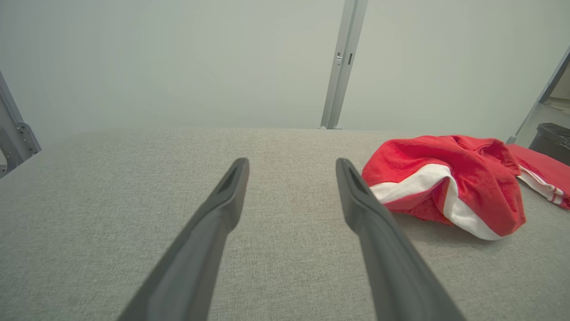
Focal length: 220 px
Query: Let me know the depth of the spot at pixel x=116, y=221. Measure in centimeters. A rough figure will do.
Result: 23cm.
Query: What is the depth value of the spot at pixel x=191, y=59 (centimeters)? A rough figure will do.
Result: 63cm.
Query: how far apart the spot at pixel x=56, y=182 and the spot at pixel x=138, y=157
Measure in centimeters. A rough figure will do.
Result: 10cm.
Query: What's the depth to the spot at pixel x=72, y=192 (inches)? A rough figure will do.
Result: 10in.
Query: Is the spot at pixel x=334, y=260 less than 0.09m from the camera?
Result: No.
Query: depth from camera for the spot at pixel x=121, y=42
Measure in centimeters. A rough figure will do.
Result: 58cm.
